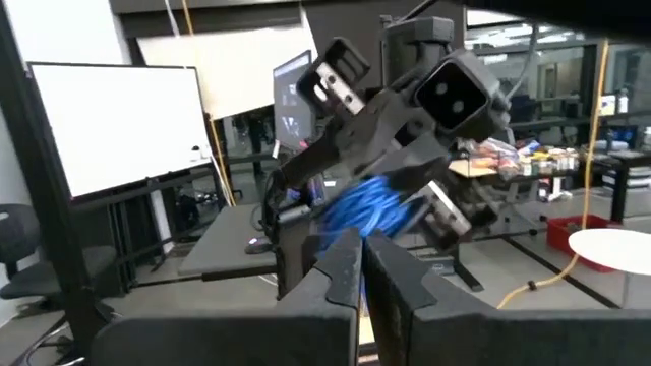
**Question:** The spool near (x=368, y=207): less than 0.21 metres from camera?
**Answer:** yes

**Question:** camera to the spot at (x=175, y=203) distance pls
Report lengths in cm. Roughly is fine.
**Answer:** 313 centimetres

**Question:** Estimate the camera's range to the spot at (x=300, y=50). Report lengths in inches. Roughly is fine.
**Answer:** 123 inches

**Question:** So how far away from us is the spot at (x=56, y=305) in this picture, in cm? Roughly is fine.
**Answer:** 248 centimetres

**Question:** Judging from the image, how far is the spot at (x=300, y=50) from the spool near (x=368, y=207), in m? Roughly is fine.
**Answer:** 3.26 metres

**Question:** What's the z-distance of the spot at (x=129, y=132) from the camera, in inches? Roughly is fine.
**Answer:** 96 inches

